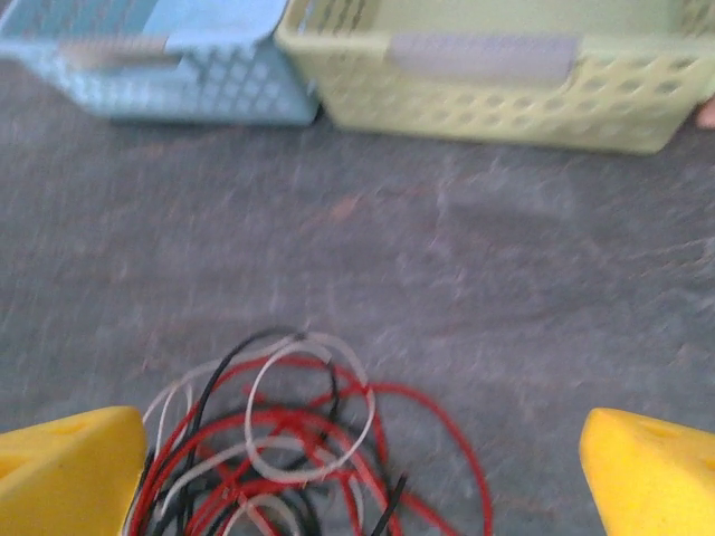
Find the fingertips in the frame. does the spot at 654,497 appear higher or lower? Lower
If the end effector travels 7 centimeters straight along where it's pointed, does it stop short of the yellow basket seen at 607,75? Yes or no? Yes
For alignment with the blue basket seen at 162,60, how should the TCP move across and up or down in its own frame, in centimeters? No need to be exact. 11 centimeters left, 7 centimeters up
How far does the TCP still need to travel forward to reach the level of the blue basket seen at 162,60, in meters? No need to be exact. 0.20 meters
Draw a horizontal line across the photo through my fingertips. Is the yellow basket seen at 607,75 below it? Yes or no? No
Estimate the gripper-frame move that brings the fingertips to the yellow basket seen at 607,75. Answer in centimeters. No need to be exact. 10 centimeters right, 6 centimeters up, 13 centimeters forward
